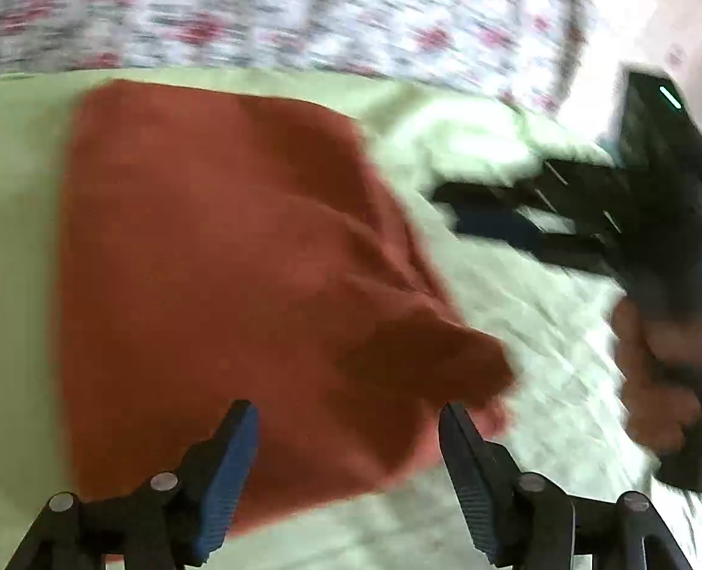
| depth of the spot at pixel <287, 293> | 21.4cm |
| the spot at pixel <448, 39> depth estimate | 39.5cm |
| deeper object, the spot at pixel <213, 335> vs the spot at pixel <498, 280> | The spot at pixel <498, 280> |
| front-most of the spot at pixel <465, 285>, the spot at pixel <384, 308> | The spot at pixel <384, 308> |
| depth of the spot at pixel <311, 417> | 18.1cm |
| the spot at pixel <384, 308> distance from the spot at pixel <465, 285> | 10.6cm |
